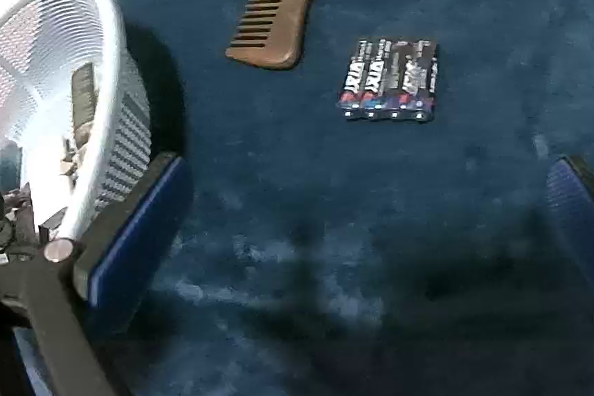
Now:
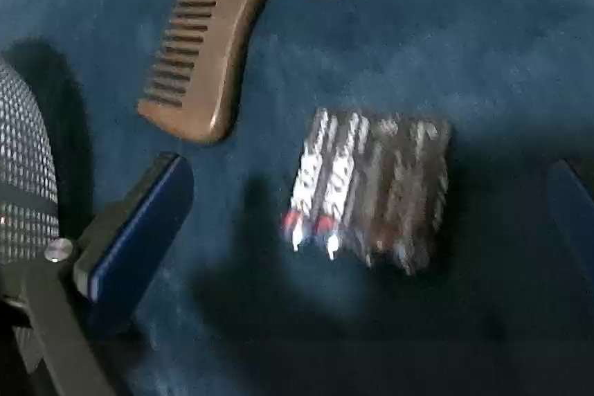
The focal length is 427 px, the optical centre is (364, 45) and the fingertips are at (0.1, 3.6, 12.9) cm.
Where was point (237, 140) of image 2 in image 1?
[303, 65]
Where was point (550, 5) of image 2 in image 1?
out of view
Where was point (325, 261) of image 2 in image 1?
[366, 120]
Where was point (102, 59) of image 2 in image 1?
[189, 28]
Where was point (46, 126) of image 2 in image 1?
[141, 76]
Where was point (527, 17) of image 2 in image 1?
out of view
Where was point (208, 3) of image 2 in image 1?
out of view
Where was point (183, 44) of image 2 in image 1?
[262, 11]
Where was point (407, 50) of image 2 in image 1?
[410, 8]
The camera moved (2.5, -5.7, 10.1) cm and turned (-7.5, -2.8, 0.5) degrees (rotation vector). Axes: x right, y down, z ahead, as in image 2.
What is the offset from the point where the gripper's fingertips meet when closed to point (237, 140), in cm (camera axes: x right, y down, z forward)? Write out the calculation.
Match in image 1: (303, 65)
Lens distortion: small
With the camera's turn undone = (303, 65) rotated by (7.5, 2.8, -0.5) degrees = (324, 9)
Parallax in y = 9 − 140 = -131 px
Pixels from centre = 9 − 45 = -36 px
Depth = (focal length × move down − pixels from centre × move ahead) / parallax = (427 × (-5.7) − (-36) × 10.1) / (-131) = (-2433.9 − (-363.6)) / (-131) = -2070.3 / (-131) = 15.8 cm
Right of the camera ≈ -4.9 cm
Down from the camera ≈ 3.7 cm
From the fingertips = (right, down, depth) − fingertips = (-4.9, 3.7, 15.8) − (0.1, 3.6, 12.9) = (-5.0, 0.1, 2.9) cm
Between the fingers? no
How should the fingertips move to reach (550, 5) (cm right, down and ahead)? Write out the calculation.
Match in image 1: out of view, so can't triangulate
Depth by eye ≈ 13.8 cm
Right of the camera ≈ 6.5 cm
Down from the camera ≈ -1.4 cm
From the fingertips = (right, down, depth) − fingertips = (6.5, -1.4, 13.8) − (0.1, 3.6, 12.9) = (6.4, -5.0, 0.9) cm
Between the fingers? no
